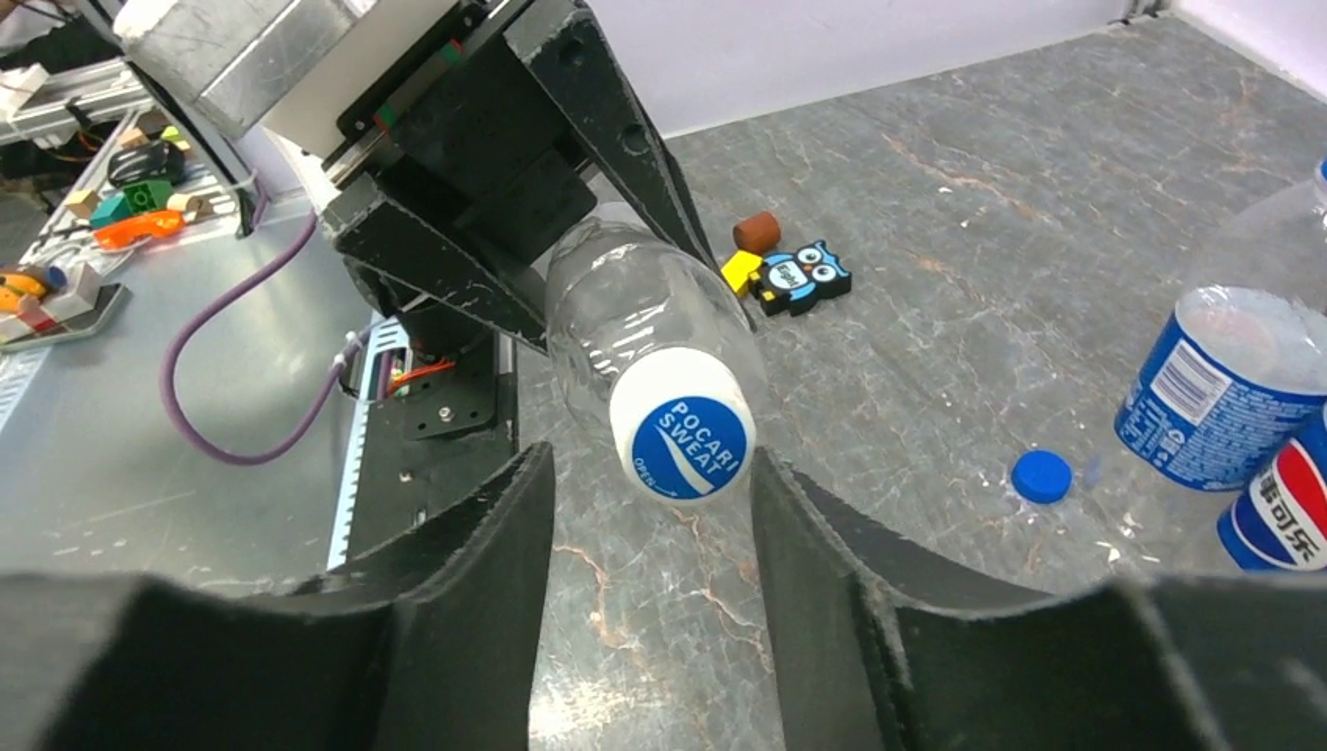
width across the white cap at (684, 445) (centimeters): 3
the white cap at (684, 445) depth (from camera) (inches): 5
